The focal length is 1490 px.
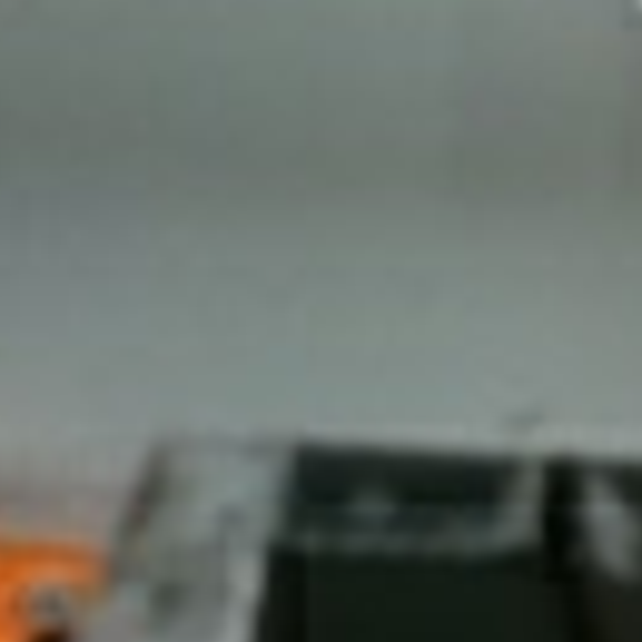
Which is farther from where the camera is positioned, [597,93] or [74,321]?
[74,321]

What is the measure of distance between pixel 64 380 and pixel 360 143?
1.68 inches

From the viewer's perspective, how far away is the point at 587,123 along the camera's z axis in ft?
0.45

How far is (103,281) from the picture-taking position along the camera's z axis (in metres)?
0.15

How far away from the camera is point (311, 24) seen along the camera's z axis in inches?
5.31

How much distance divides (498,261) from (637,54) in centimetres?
2.5

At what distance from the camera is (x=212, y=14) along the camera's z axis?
5.34 inches

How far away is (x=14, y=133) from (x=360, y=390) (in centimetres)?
4.2

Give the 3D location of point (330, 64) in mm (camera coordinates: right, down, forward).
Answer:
(1, -23, 136)

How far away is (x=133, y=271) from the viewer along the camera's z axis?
151 mm

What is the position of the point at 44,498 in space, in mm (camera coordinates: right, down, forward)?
(-30, 20, 168)

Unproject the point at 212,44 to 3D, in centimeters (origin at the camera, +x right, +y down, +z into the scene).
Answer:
(-1.0, -2.5, 13.7)

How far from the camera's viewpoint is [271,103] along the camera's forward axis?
0.457 ft

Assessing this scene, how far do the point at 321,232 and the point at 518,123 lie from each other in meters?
0.02

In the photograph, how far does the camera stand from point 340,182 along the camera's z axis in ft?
0.47

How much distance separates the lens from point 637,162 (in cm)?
13.7

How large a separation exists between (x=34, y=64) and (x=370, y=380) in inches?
1.76

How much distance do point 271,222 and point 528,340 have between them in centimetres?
2.8

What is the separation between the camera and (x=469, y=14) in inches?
5.20
